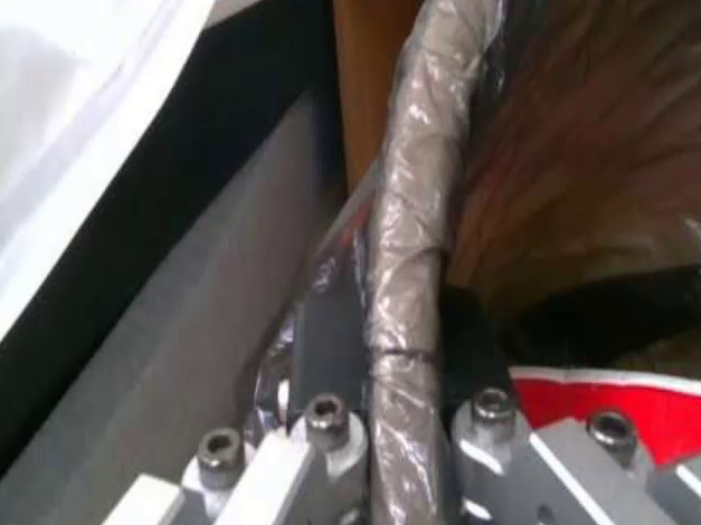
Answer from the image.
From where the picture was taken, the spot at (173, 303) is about 43.5 cm away.
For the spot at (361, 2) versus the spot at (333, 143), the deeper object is the spot at (333, 143).
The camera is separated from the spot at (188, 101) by 41.5 cm.
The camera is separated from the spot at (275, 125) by 55.9 cm.
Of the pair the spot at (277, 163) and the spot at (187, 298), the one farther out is the spot at (277, 163).
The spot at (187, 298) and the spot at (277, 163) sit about 16.8 cm from each other.
